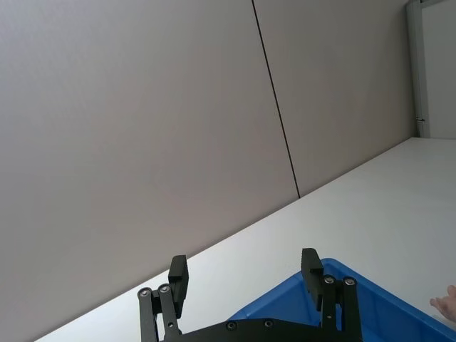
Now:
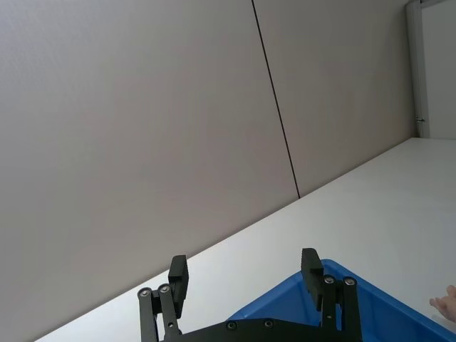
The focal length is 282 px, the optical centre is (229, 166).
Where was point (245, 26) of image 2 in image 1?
[245, 25]
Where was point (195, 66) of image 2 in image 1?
[196, 65]
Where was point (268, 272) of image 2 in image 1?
[269, 272]
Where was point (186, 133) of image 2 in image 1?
[186, 132]
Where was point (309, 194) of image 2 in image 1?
[310, 193]
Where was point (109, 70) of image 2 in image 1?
[109, 69]
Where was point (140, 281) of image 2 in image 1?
[140, 281]
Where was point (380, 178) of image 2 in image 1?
[381, 178]
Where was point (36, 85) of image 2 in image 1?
[36, 83]
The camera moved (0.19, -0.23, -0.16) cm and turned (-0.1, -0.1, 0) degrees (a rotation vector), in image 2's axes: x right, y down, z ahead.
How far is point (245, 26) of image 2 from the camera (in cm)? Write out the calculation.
In image 1: (245, 25)
Lens distortion: small
With the camera's turn undone = (245, 25) rotated by (0.1, 0.1, 0) degrees = (246, 24)
Shift in y = 24 - 26 = -2 px, too small to triangulate
Estimated depth ≈ 54.3 cm
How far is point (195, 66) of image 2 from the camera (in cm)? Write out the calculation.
In image 1: (196, 65)
Lens distortion: small
With the camera's turn undone = (196, 65) rotated by (0.1, 0.1, 0) degrees = (196, 64)
Shift in y = 64 - 66 = -2 px, too small to triangulate
Estimated depth ≈ 51.2 cm
